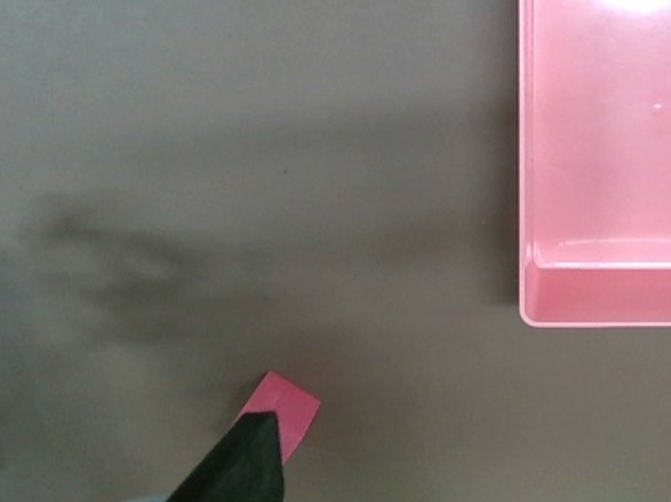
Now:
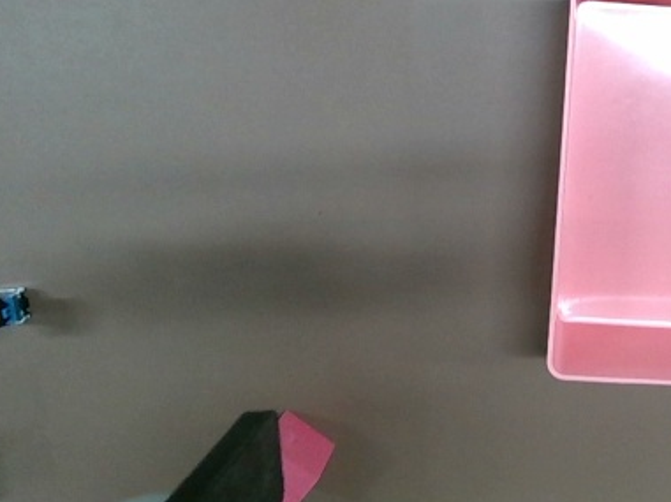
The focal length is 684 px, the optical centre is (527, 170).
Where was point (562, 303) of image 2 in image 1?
[534, 250]
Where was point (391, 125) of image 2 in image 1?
[350, 78]
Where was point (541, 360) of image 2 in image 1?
[514, 308]
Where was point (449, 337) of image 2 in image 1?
[426, 290]
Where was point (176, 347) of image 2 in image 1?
[154, 315]
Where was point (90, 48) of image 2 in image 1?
[31, 15]
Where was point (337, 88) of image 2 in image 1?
[290, 42]
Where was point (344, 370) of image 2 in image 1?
[323, 329]
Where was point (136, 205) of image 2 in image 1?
[97, 175]
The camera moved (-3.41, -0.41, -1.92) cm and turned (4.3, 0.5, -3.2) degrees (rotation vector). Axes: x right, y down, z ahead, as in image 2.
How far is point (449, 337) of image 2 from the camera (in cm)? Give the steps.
Same point in image 1: (426, 290)
Lens distortion: small
Corrected for the turn = (426, 290) rotated by (-4.3, -0.5, 3.2) degrees = (410, 338)
Shift in x = 410 - 449 = -39 px
Pixels from centre = 410 - 527 = -117 px
Depth = (focal length * move right - pixels from centre * move ahead) / shift = (684 * (-3.41) - (-117) * (-1.92)) / (-39) = (-2332.44 - 224.64) / (-39) = -2557.08 / (-39) = 65.6 cm
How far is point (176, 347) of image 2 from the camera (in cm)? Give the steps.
Same point in image 1: (154, 315)
Lens distortion: small
Corrected for the turn = (154, 315) rotated by (-4.3, -0.5, 3.2) degrees = (130, 349)
Shift in x = 130 - 176 = -46 px
Pixels from centre = 130 - 527 = -397 px
Depth = (focal length * move right - pixels from centre * move ahead) / shift = (684 * (-3.41) - (-397) * (-1.92)) / (-46) = (-2332.44 - 762.24) / (-46) = -3094.68 / (-46) = 67.3 cm
